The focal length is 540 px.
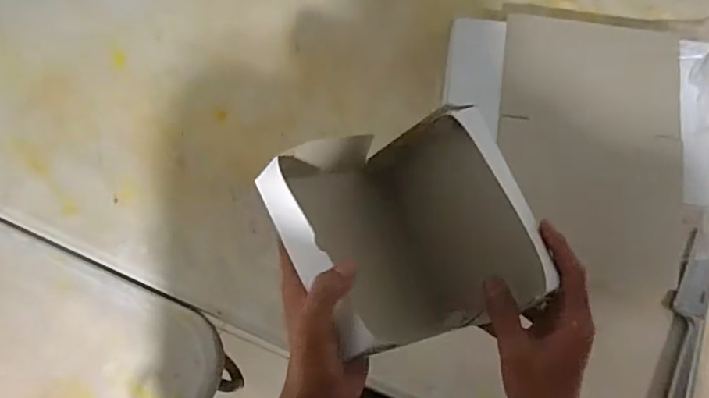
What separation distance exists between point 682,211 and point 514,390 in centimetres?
42.8

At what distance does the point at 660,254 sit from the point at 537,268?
1.275ft

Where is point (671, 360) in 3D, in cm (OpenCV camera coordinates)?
(39.4, 20.1, 66.6)

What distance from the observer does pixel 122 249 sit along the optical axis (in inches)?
27.63

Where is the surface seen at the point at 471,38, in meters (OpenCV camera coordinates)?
(0.160, -0.220, 0.736)

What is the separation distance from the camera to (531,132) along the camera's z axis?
707 mm

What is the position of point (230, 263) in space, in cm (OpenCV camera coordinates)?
(-16.3, 8.5, 70.8)

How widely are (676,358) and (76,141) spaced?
2.727 ft

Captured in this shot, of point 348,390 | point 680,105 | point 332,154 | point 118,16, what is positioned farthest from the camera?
point 118,16

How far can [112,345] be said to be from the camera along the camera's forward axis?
658 mm

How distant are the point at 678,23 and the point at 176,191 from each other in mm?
774

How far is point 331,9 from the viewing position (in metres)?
0.790

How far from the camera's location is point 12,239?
0.693 meters

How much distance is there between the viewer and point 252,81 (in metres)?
0.783

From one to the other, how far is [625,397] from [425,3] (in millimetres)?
600

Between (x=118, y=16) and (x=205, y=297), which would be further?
(x=118, y=16)

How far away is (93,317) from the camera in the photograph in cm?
66.7

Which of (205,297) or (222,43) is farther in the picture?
(222,43)

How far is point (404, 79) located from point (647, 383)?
1.646 feet

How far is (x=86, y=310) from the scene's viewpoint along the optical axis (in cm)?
67.0

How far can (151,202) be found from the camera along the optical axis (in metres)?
0.724

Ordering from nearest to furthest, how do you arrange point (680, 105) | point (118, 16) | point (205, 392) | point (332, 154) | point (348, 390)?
point (348, 390)
point (332, 154)
point (205, 392)
point (680, 105)
point (118, 16)

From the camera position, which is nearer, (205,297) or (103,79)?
(205,297)
